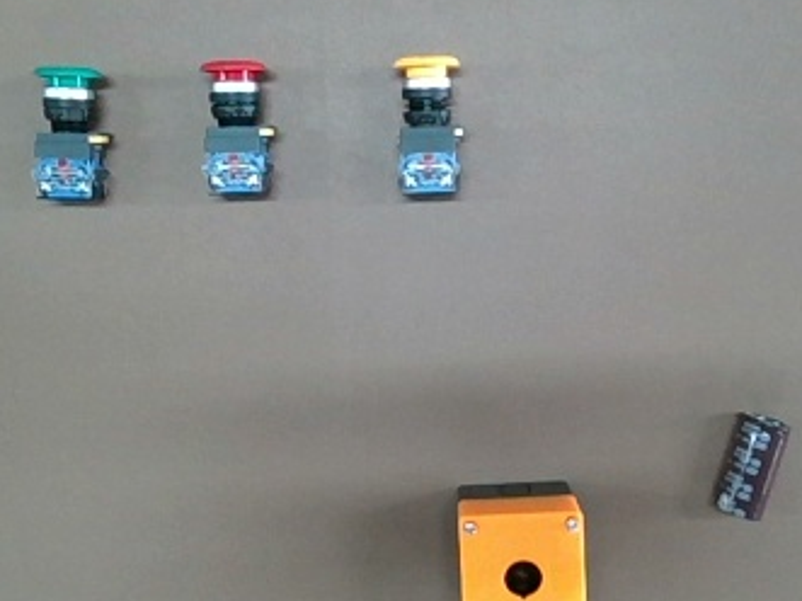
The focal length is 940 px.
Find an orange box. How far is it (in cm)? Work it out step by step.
Pixel: (522, 529)
Endpoints: (462, 565), (585, 560)
Size in the image = sqrt((585 - 462)**2 + (565 - 560)**2) = 123 px
True size ~ 7.2 cm
Distance = focal length * true size / size in the image = 940 * 7.2 / 123 = 55.0 cm
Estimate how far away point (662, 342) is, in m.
0.589
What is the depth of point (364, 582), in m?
0.612
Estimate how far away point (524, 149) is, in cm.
57.6
